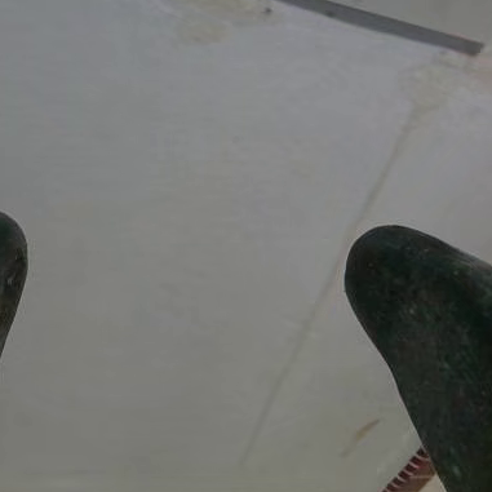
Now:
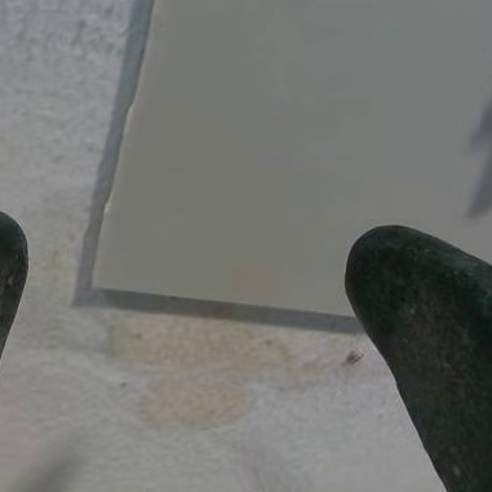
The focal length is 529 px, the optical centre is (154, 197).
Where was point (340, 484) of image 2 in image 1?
[249, 108]
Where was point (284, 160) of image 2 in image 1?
out of view
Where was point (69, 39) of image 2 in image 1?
out of view
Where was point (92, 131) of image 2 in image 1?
out of view
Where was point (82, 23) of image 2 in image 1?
out of view
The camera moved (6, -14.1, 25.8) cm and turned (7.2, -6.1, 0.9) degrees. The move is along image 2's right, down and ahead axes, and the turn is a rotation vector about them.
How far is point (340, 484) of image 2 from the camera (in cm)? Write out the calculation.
Same point in image 1: (249, 108)
Lens distortion: small
Without the rotation = (249, 108) rotated by (-7.2, 6.1, -0.9) degrees = (306, 172)
Parallax in y = 172 - 484 = -312 px
Pixels from centre = 172 - 197 = -25 px
Depth = (focal length * move down - pixels from centre * move ahead) / parallax = (529 * (-14.1) - (-25) * 25.8) / (-312) = (-7458.9 - (-645)) / (-312) = -6813.9 / (-312) = 21.8 cm
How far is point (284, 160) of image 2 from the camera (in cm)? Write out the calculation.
Same point in image 1: out of view, so can't triangulate
Depth ~ 14.4 cm
